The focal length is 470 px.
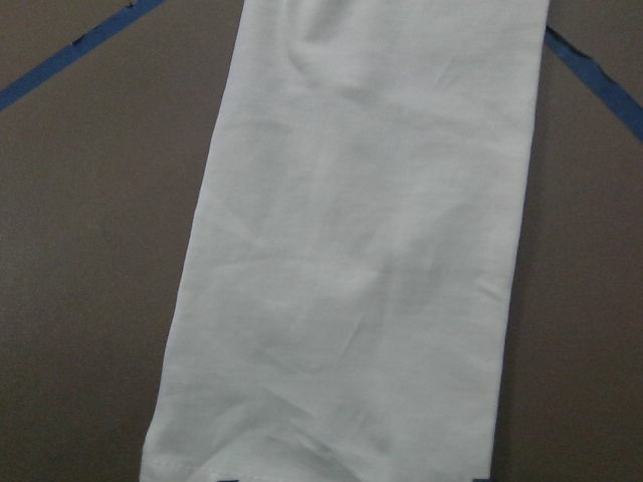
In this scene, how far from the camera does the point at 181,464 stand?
167 mm

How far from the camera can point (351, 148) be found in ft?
0.605

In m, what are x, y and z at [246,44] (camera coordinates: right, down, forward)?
(-0.033, -0.086, 0.202)

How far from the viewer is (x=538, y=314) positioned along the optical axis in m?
0.165

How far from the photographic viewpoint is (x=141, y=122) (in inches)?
7.96

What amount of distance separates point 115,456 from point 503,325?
0.487 feet

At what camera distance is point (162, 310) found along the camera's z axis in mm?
182

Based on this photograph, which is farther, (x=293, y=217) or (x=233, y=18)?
(x=233, y=18)

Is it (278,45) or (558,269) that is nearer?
(558,269)

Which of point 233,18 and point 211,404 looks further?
point 233,18

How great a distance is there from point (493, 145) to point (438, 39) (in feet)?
0.165

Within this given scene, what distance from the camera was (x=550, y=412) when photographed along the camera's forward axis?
0.158 metres

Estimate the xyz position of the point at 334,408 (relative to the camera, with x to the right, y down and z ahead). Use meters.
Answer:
(0.004, 0.057, 0.163)

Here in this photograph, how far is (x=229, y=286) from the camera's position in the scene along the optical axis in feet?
0.588

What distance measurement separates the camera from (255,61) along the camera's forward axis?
0.652 ft

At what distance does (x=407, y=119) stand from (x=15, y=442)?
0.196 metres

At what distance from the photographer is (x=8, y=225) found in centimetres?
19.9

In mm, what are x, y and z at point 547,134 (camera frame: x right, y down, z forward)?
(86, -42, 179)

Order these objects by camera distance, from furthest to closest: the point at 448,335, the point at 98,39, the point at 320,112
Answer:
the point at 98,39
the point at 320,112
the point at 448,335

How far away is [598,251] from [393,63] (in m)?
0.106

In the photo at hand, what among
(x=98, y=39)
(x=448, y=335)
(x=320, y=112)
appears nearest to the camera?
(x=448, y=335)

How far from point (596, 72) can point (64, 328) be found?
233 millimetres
